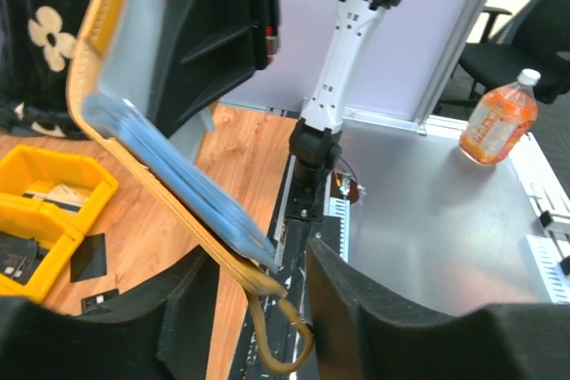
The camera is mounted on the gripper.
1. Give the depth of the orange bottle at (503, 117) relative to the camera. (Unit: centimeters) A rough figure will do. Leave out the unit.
69
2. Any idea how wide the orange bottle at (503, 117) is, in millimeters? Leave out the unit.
109
